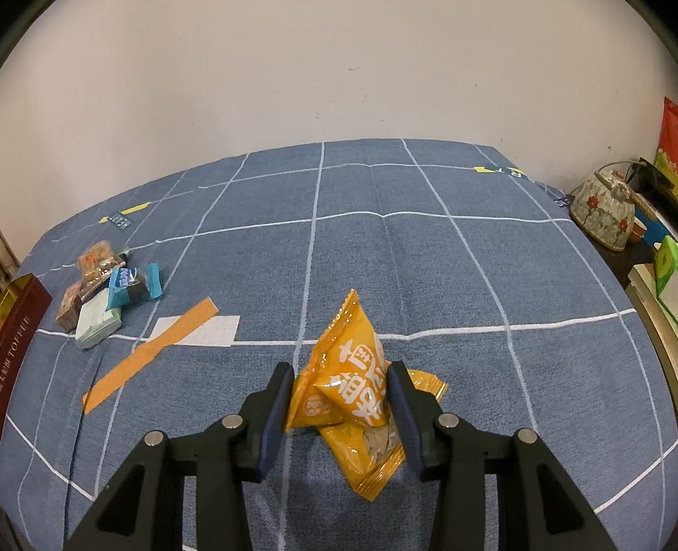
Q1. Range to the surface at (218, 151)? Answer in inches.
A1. 16.2

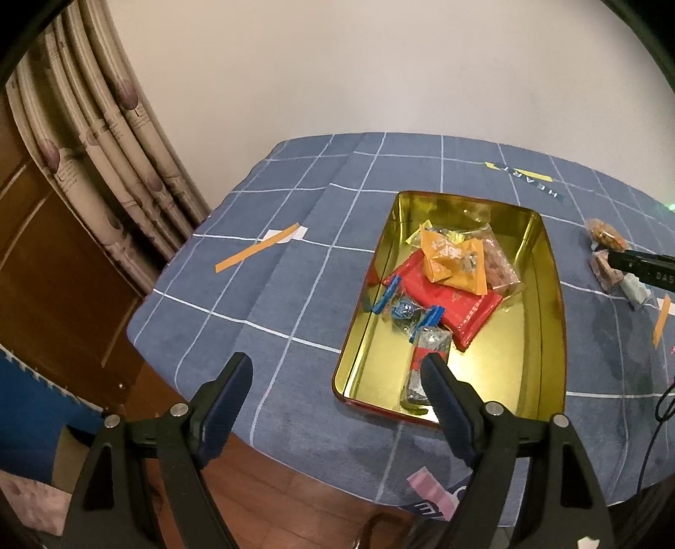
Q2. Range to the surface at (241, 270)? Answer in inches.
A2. 13.1

